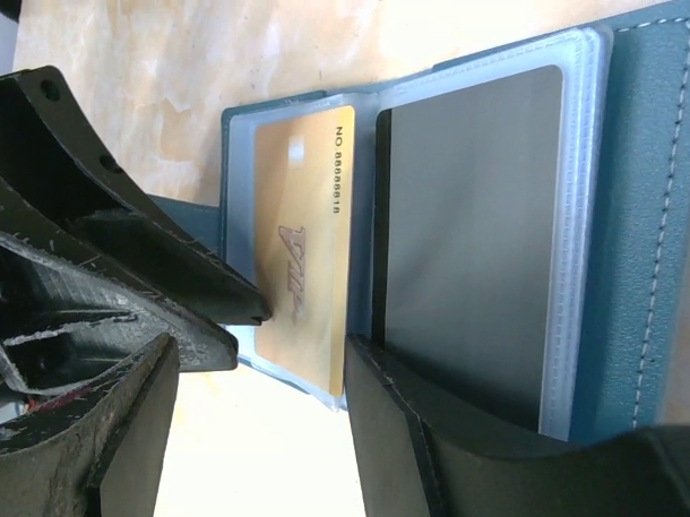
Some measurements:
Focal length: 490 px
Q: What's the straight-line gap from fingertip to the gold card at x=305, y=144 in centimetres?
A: approx 6.2 centimeters
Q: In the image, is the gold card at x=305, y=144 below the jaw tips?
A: no
